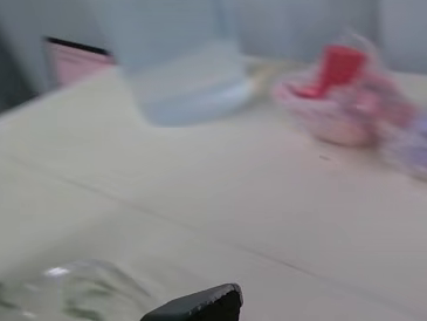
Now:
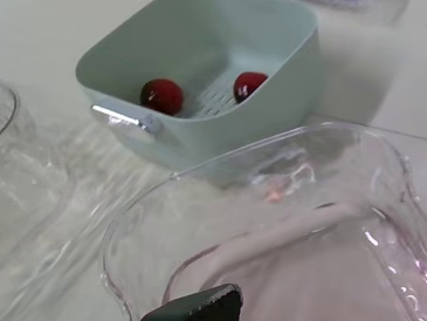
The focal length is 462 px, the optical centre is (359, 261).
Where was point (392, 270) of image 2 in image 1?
out of view
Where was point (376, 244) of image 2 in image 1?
out of view
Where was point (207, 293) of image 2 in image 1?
on the gripper
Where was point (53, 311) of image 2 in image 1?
out of view
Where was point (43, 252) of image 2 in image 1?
out of view
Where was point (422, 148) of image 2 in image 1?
out of view
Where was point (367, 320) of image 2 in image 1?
out of view
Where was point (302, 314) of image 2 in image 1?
out of view
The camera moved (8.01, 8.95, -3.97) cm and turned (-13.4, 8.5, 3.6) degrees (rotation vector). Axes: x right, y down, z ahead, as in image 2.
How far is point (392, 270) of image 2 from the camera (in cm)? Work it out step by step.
Same point in image 1: out of view, so can't triangulate
Depth: about 26.9 cm
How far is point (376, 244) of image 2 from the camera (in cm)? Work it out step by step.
Same point in image 1: out of view, so can't triangulate
Depth: about 28.3 cm
